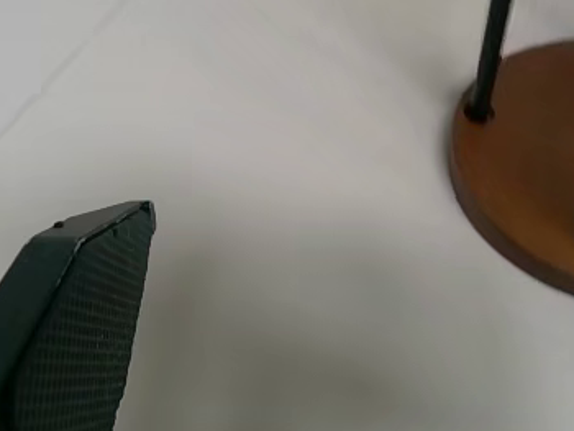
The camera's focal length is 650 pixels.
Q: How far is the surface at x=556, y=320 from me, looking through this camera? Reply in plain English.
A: From where the picture was taken, the surface at x=556, y=320 is about 17.7 cm away.
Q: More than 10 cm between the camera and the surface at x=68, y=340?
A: no
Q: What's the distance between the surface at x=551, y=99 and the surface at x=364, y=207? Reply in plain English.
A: The direct distance between the surface at x=551, y=99 and the surface at x=364, y=207 works out to 7.5 cm.
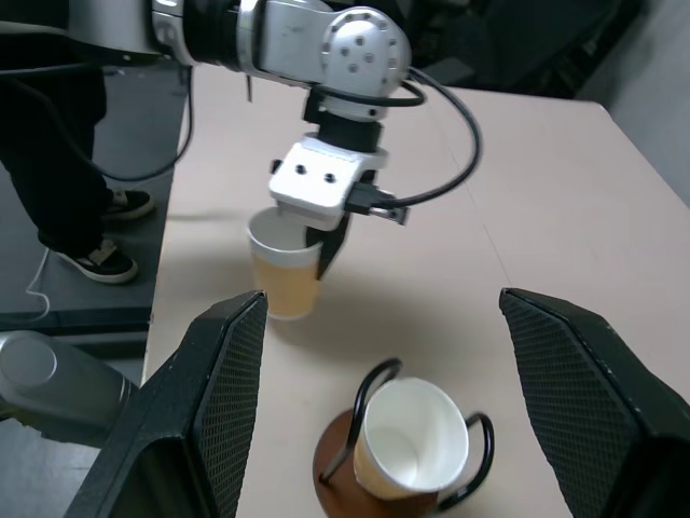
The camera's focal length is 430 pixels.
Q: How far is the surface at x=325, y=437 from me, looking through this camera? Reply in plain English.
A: From where the picture was taken, the surface at x=325, y=437 is about 35.1 cm away.
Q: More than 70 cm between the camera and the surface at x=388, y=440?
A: no
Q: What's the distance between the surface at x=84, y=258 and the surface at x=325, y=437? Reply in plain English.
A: The direct distance between the surface at x=84, y=258 and the surface at x=325, y=437 works out to 111.8 cm.
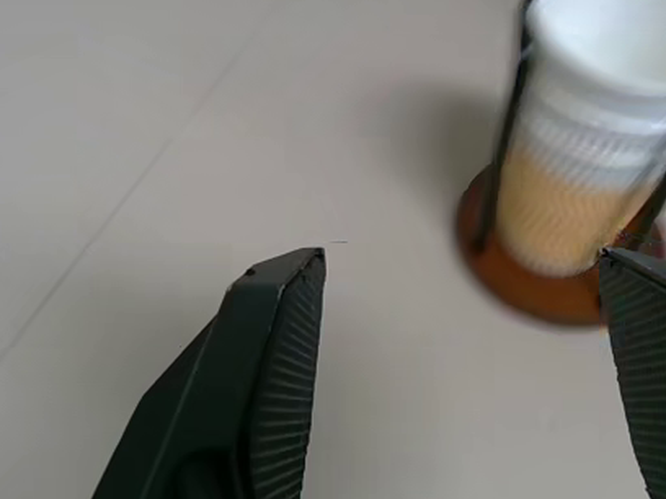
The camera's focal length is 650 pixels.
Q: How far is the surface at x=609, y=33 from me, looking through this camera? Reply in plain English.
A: From where the picture was taken, the surface at x=609, y=33 is about 23.7 cm away.
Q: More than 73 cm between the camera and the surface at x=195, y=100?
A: no
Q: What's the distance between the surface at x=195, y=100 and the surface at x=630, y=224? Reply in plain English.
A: The direct distance between the surface at x=195, y=100 and the surface at x=630, y=224 works out to 27.2 cm.
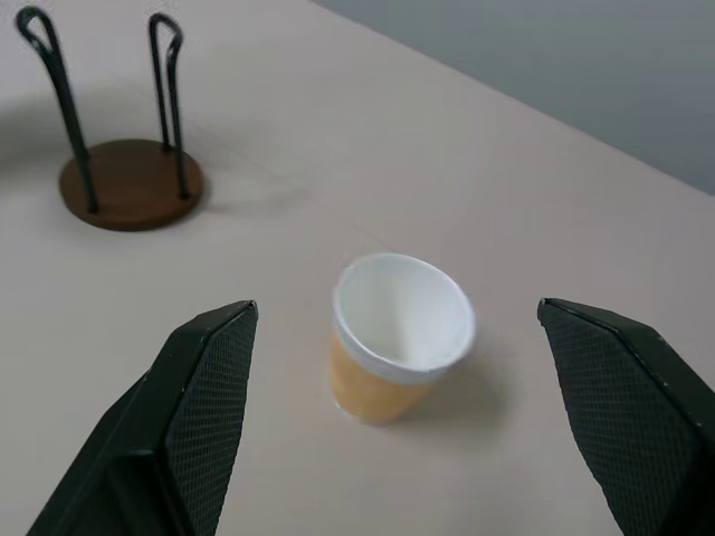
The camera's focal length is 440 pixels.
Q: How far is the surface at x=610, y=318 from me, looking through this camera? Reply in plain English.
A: From where the picture was taken, the surface at x=610, y=318 is about 8.2 cm away.
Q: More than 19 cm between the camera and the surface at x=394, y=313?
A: yes
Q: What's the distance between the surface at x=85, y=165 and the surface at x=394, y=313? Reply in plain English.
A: The direct distance between the surface at x=85, y=165 and the surface at x=394, y=313 works out to 23.2 cm.
